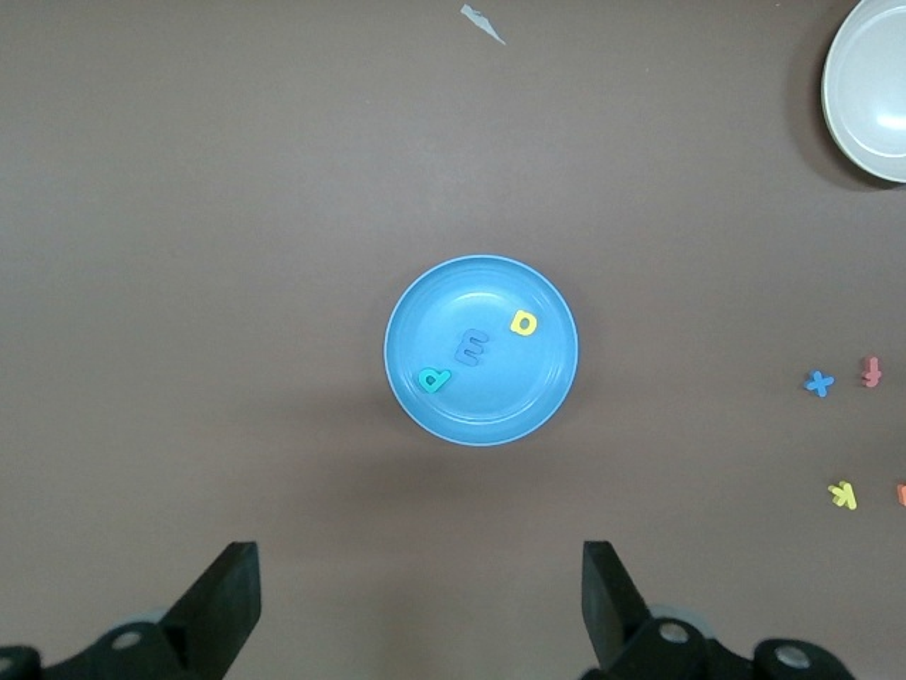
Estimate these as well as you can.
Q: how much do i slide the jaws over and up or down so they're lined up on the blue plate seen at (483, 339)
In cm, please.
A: Right: 3.7 centimeters / up: 3.3 centimeters.
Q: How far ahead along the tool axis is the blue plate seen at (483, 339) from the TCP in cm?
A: 41.4 centimeters.
